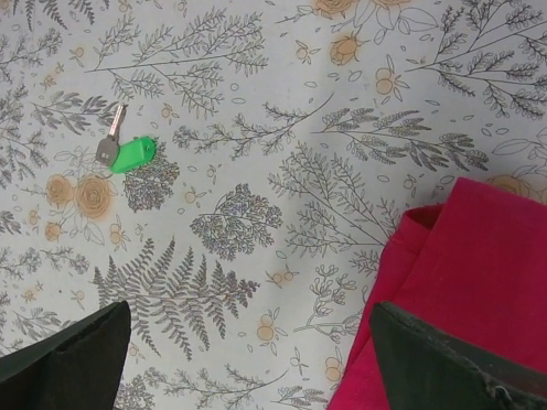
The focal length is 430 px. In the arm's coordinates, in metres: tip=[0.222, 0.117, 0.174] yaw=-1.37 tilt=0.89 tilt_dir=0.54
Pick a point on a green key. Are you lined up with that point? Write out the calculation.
Green key: at (137, 152)
Spot straight below the gripper: (343, 269)
Error right in the image ≈ -0.168 m
Error up in the image ≈ 0.091 m
Image right, in the arm's axes = (cos(yaw), sin(yaw)) = (cos(-1.37), sin(-1.37)) = (0.199, -0.980)
Image up, in the arm's axes = (-sin(yaw), cos(yaw)) = (0.980, 0.199)
Move = error right × image right + error up × image up = -0.168 × (0.199, -0.980) + 0.091 × (0.980, 0.199) = (0.056, 0.183) m
Goal = tip + move = (0.222, 0.117) + (0.056, 0.183) = (0.278, 0.300) m
Distance to move = √(0.056² + 0.183²) = 0.191 m
Lined up (within 0.02 m)? 0.191 ≥ 0.02, so no
